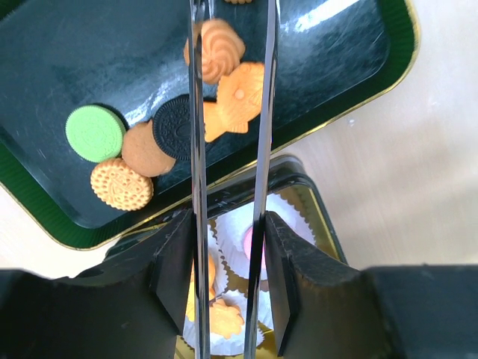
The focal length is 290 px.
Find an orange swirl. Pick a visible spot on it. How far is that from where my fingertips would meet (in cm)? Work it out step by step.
Where the fingertips would meet: at (229, 215), depth ≈ 14.9 cm
Orange swirl: at (222, 45), depth ≈ 19.1 cm
Forward = object depth - fingertip depth = 19.1 - 14.9 = 4.2 cm
Right of the fingertips ≈ -0.7 cm
Down from the fingertips ≈ -10.6 cm
Straight-line distance = sqrt(forward^2 + right^2 + down^2) = sqrt(4.2^2 + (-0.7)^2 + (-10.6)^2) = 11.4 cm
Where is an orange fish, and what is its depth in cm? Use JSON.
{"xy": [237, 101], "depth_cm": 19.7}
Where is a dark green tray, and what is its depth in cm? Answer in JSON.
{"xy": [67, 45], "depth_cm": 20.6}
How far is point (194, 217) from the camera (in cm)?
13.6
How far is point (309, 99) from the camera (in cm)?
21.7
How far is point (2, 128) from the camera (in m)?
0.23
